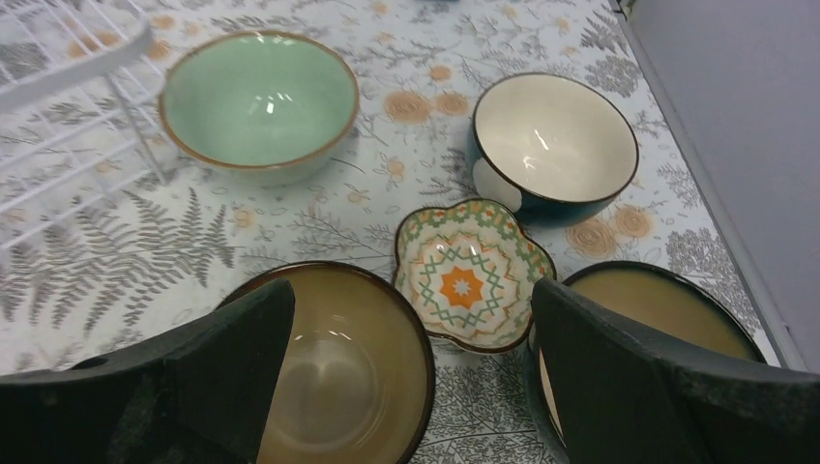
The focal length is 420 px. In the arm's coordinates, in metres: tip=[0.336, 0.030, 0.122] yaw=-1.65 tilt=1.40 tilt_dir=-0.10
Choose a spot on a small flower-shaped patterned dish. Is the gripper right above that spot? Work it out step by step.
Small flower-shaped patterned dish: pixel (473, 275)
Spot straight below the gripper: (398, 338)
Gap right in the image ~ 0.052 m
Gap up in the image ~ 0.056 m
Image right, in the arm's axes = (cos(yaw), sin(yaw)) = (cos(-1.65), sin(-1.65)) = (-0.079, -0.997)
Image up, in the arm's axes = (-sin(yaw), cos(yaw)) = (0.997, -0.079)
Move = gap right * image right + gap up * image up = 0.052 * (-0.079, -0.997) + 0.056 * (0.997, -0.079) = (0.052, -0.056) m
New position = tip + move = (0.336, 0.030) + (0.052, -0.056) = (0.388, -0.026) m
Distance to move = sqrt(0.052**2 + (-0.056)**2) = 0.076 m
Lined up (within 0.02 m)? 0.076 >= 0.02, so no
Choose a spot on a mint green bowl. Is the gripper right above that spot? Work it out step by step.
Mint green bowl: pixel (256, 98)
Spot straight below the gripper: (398, 338)
Gap right in the image ~ -0.103 m
Gap up in the image ~ 0.176 m
Image right, in the arm's axes = (cos(yaw), sin(yaw)) = (cos(-1.65), sin(-1.65)) = (-0.079, -0.997)
Image up, in the arm's axes = (-sin(yaw), cos(yaw)) = (0.997, -0.079)
Move = gap right * image right + gap up * image up = -0.103 * (-0.079, -0.997) + 0.176 * (0.997, -0.079) = (0.184, 0.089) m
New position = tip + move = (0.336, 0.030) + (0.184, 0.089) = (0.520, 0.119) m
Distance to move = sqrt(0.184**2 + 0.089**2) = 0.204 m
Lined up (within 0.02 m)? 0.204 >= 0.02, so no
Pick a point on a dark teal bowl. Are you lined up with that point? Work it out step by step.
Dark teal bowl: pixel (553, 141)
Spot straight below the gripper: (398, 338)
Gap right in the image ~ 0.119 m
Gap up in the image ~ 0.165 m
Image right, in the arm's axes = (cos(yaw), sin(yaw)) = (cos(-1.65), sin(-1.65)) = (-0.079, -0.997)
Image up, in the arm's axes = (-sin(yaw), cos(yaw)) = (0.997, -0.079)
Move = gap right * image right + gap up * image up = 0.119 * (-0.079, -0.997) + 0.165 * (0.997, -0.079) = (0.155, -0.132) m
New position = tip + move = (0.336, 0.030) + (0.155, -0.132) = (0.491, -0.102) m
Distance to move = sqrt(0.155**2 + (-0.132)**2) = 0.204 m
Lined up (within 0.02 m)? 0.204 >= 0.02, so no
